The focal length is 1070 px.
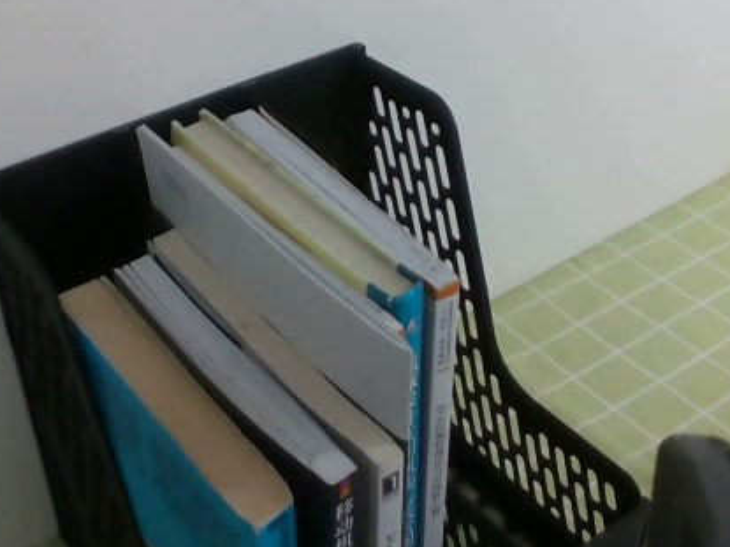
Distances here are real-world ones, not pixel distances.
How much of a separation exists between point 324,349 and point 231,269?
2.95 inches

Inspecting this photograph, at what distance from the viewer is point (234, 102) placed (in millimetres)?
598

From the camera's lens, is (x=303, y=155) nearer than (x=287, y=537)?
No

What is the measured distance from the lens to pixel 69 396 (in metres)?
0.520

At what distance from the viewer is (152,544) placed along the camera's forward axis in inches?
20.41

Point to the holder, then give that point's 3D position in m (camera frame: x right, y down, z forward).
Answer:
[502, 389], at (0.084, 0.071, 0.662)

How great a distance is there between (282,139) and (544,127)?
30.4 centimetres

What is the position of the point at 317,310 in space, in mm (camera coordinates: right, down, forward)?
(-19, 15, 433)

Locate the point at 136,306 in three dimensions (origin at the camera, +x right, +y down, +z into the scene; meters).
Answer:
(-0.106, 0.016, 0.494)

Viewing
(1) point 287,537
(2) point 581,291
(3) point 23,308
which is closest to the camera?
(1) point 287,537

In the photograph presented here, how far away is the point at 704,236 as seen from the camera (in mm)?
947

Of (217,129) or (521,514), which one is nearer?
(217,129)

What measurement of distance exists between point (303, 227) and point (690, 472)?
0.389 meters

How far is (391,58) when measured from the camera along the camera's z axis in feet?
2.176

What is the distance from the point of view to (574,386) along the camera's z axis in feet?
2.622

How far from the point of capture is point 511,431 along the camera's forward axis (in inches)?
26.40

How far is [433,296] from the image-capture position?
45.9 centimetres

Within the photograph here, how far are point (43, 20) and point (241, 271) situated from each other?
0.157 meters
